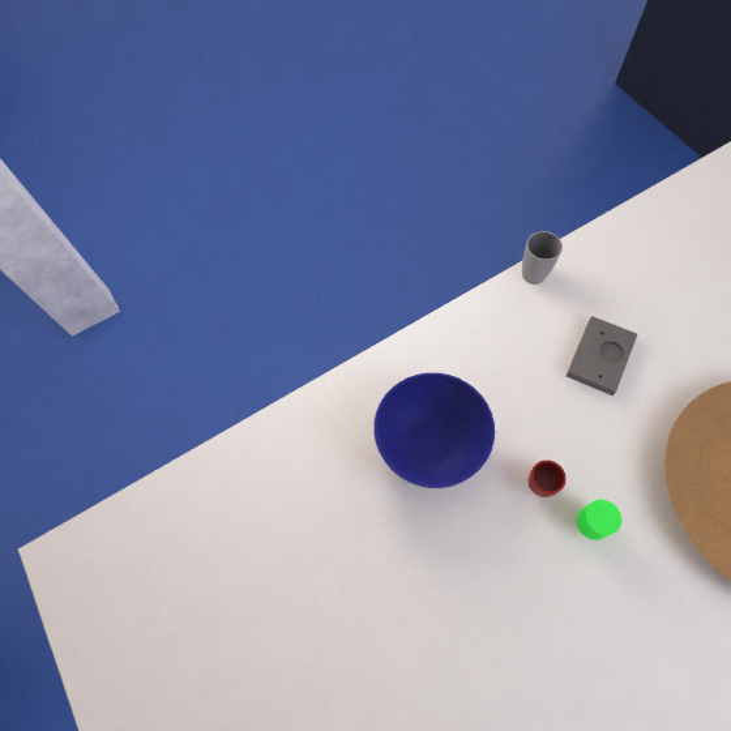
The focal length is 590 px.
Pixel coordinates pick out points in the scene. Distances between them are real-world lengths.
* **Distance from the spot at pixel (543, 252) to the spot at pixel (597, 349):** 0.156 m
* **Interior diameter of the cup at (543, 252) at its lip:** 0.044 m
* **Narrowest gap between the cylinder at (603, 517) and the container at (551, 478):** 0.032 m
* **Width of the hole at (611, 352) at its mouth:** 0.032 m
